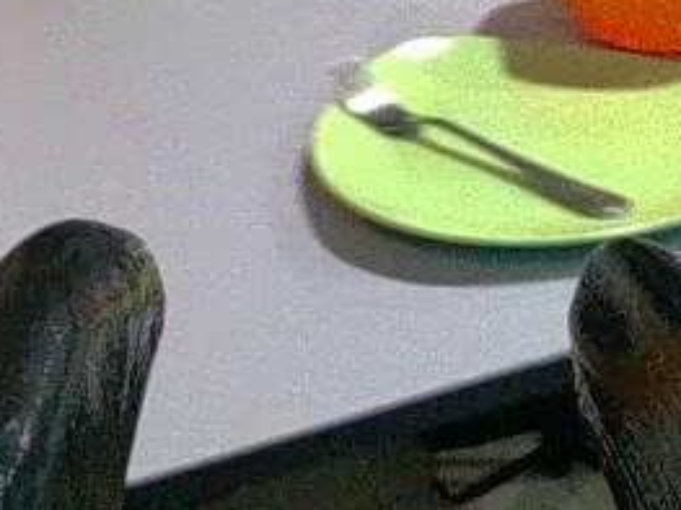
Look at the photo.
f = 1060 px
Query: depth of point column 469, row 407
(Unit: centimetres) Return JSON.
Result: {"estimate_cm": 35.9}
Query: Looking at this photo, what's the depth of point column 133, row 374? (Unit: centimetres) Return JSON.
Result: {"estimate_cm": 9.7}
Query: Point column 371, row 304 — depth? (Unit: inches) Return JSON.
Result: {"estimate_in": 15.8}
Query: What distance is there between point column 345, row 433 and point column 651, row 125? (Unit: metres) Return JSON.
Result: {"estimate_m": 0.241}
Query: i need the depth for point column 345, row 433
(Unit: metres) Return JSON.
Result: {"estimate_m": 0.347}
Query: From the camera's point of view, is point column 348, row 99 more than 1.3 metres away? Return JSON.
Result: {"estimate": false}
